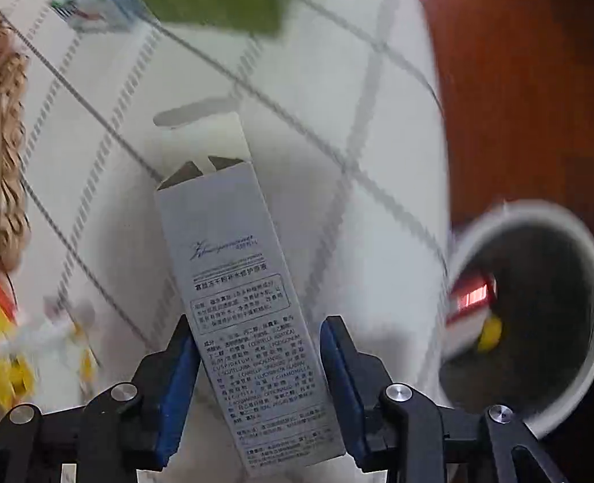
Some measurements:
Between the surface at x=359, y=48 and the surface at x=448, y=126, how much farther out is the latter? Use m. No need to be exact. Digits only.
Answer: 0.42
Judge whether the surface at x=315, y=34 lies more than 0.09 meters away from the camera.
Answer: yes
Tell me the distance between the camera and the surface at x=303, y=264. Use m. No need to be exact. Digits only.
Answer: 0.14
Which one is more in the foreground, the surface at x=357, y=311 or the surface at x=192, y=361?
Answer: surface at x=192, y=361
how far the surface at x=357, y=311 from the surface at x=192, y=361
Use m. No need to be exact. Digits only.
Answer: 0.07
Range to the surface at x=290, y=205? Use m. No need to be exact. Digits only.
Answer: 0.14
